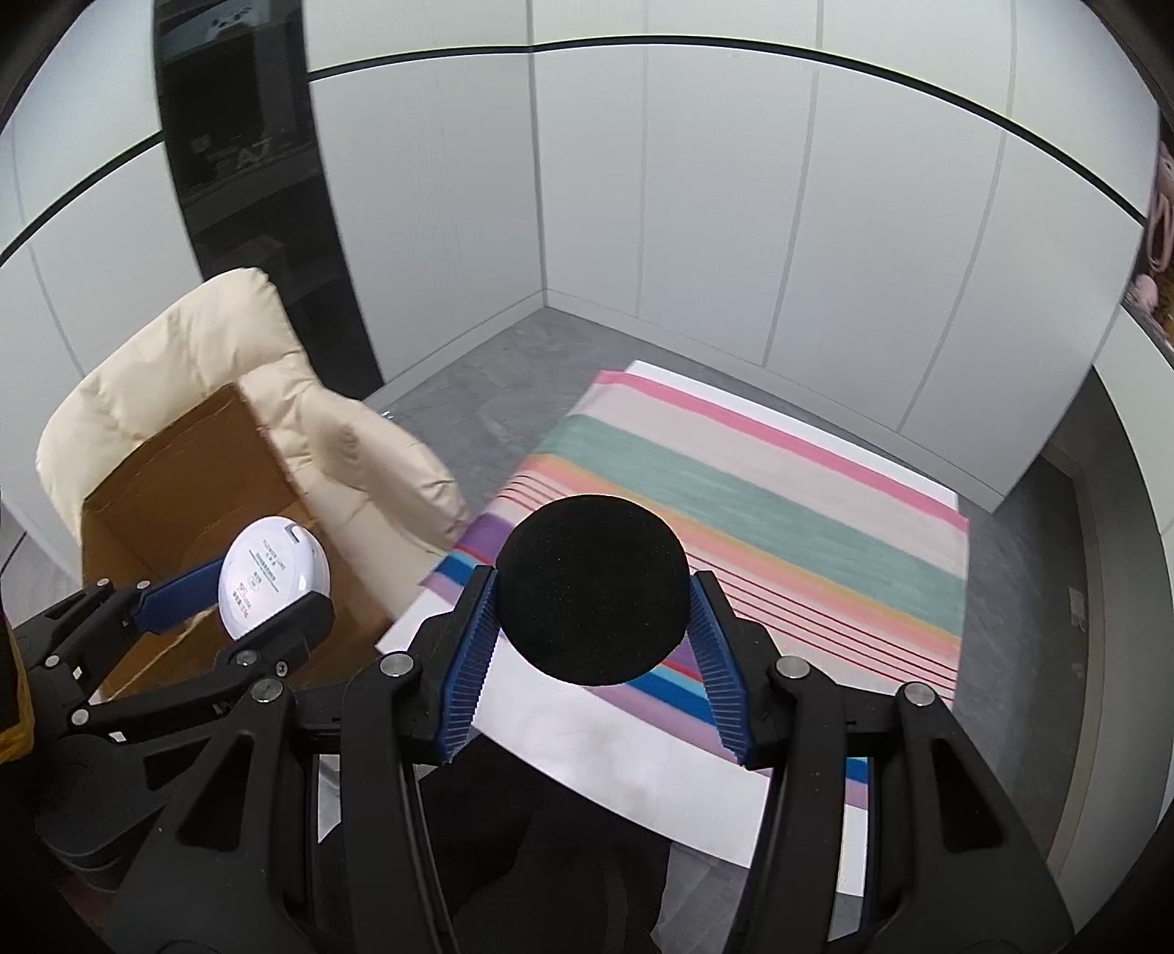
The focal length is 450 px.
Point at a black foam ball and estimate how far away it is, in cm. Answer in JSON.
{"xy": [593, 574], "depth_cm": 11.4}
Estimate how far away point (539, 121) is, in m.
1.193
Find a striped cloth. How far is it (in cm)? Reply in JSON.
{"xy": [825, 548], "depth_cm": 46.2}
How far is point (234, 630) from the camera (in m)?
0.132
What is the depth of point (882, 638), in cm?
38.1
